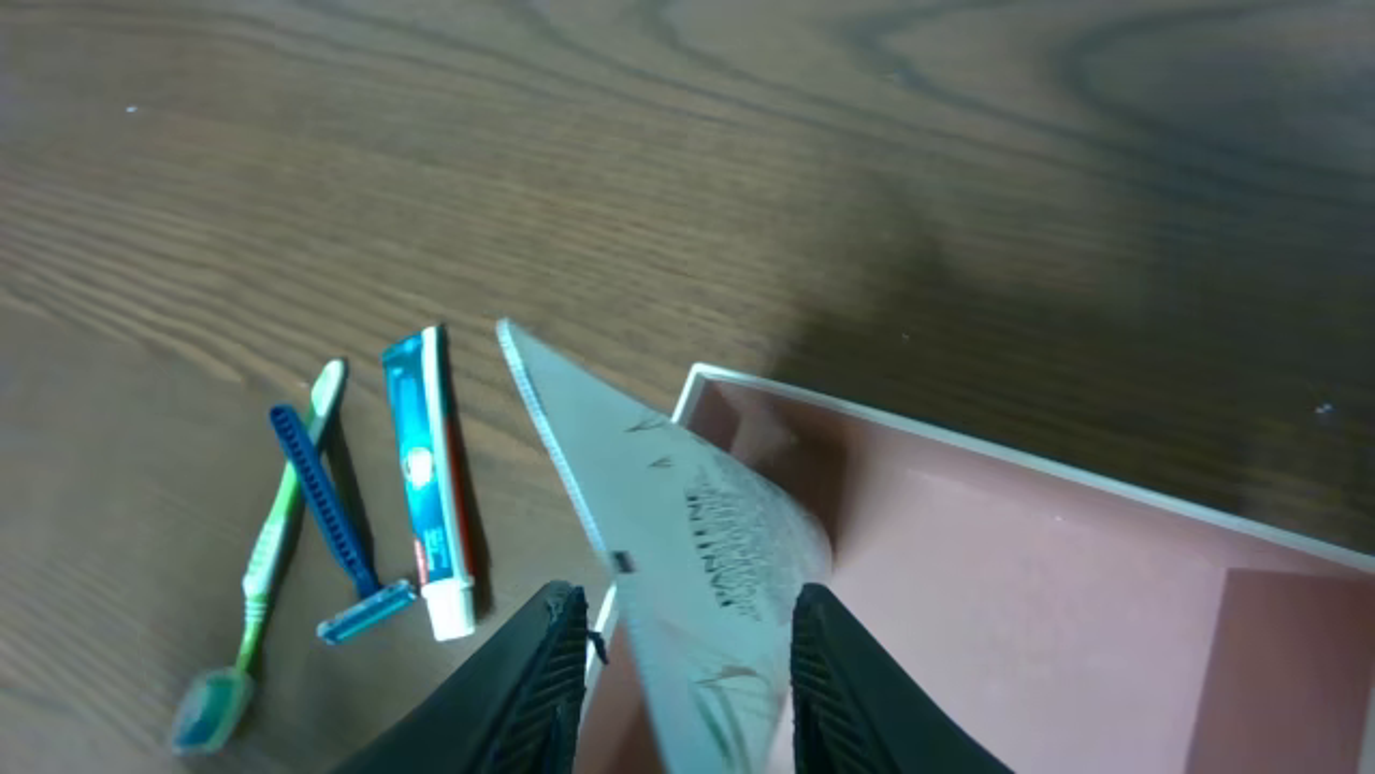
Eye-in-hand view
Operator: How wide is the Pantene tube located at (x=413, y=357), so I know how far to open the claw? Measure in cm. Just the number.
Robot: 2.4
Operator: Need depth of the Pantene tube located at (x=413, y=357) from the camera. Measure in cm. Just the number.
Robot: 33.6
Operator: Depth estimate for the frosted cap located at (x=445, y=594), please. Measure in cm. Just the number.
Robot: 29.4
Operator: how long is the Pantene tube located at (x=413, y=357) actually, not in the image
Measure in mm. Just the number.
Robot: 144
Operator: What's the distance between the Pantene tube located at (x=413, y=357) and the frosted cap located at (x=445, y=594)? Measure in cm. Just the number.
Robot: 11.4
